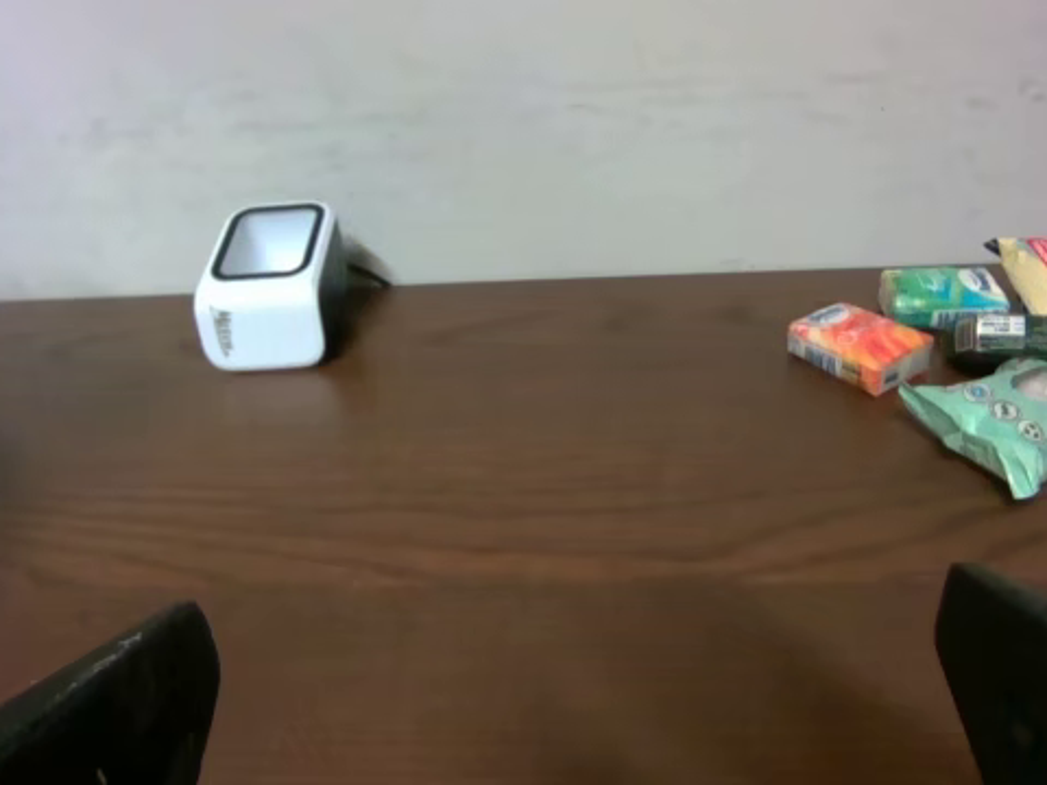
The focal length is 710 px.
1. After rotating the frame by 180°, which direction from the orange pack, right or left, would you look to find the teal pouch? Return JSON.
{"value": "left"}
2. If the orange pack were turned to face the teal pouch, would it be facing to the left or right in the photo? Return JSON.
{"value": "right"}
